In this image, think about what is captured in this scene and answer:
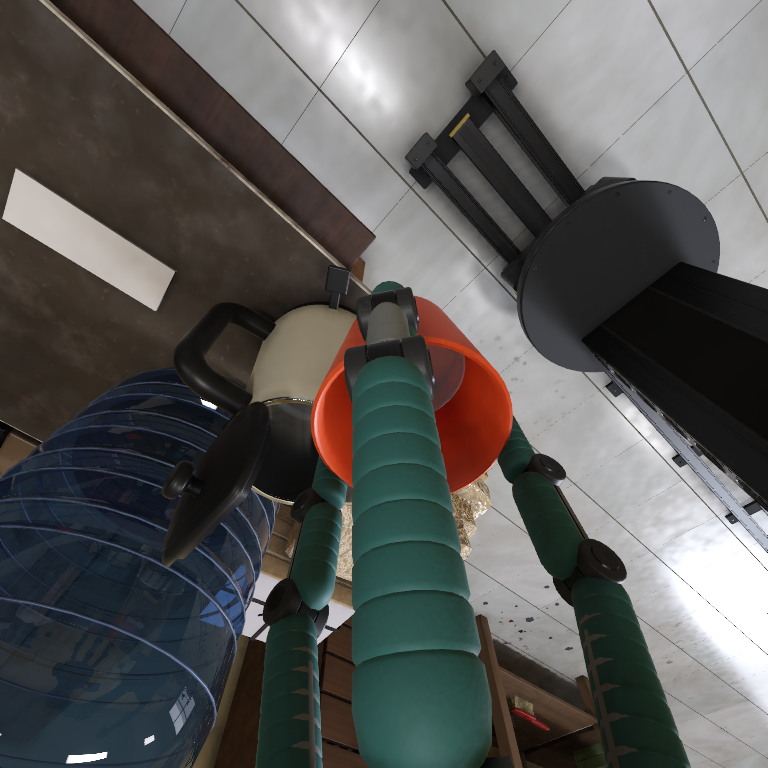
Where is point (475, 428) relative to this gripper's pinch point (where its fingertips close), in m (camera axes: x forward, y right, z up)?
(0.012, 0.033, -0.011)

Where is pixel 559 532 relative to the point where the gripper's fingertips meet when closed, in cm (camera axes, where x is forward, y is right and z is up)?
(-4.9, 4.6, -3.8)

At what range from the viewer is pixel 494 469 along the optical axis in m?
1.47

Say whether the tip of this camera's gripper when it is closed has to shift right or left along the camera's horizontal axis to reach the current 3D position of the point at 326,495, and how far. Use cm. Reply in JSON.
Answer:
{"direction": "left", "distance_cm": 3.6}

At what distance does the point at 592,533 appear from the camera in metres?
1.65

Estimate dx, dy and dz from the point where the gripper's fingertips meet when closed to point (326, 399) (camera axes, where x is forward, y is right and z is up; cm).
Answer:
(-0.6, -3.7, 0.4)

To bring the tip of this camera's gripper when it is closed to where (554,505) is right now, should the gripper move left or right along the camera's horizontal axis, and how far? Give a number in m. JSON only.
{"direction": "right", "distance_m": 0.048}

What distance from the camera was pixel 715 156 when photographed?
96.7 cm

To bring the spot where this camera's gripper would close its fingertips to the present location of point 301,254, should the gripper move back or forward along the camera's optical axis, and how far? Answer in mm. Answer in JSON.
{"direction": "forward", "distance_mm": 264}

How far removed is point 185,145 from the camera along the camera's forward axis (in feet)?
1.27

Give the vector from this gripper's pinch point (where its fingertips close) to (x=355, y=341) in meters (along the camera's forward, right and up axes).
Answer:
(-0.016, -0.024, 0.028)

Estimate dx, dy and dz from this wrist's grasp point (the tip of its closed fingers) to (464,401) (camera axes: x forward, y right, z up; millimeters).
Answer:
(29, 31, 1)

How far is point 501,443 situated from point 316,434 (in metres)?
0.08

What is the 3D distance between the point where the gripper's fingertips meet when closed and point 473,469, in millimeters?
41

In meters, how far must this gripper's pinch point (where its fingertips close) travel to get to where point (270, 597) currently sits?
0.09

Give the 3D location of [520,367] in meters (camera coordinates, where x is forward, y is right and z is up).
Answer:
(1.255, 0.445, 0.054)

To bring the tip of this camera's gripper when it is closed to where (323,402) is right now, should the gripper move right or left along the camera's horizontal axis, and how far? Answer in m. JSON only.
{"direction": "left", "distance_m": 0.037}

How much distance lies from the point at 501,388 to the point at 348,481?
0.08 meters

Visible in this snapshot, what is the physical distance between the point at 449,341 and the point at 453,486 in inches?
2.89

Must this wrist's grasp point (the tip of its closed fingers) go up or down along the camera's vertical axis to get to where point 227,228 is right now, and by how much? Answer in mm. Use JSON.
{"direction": "up", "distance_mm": 183}
